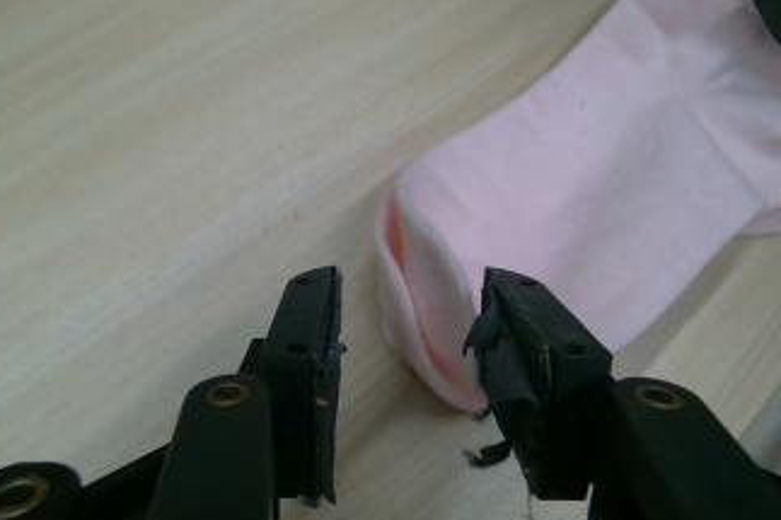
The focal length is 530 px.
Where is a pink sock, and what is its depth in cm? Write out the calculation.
Location: (658, 151)
Opposite edges: (523, 94), (679, 292)
Apparent size = sqrt((679 - 523)^2 + (292 - 94)^2) = 252 px
True size: about 8.0 cm
Distance = focal length * true size / apparent size = 530 * 8.0 / 252 = 16.8 cm
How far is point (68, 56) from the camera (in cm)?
16.8
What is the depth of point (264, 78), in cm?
17.4
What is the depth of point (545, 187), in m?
0.165
